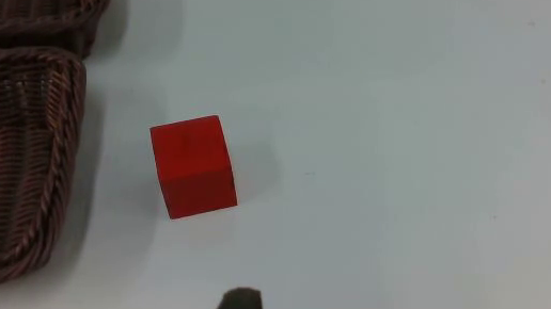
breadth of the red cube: 4.7 cm
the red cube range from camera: 44.1 cm
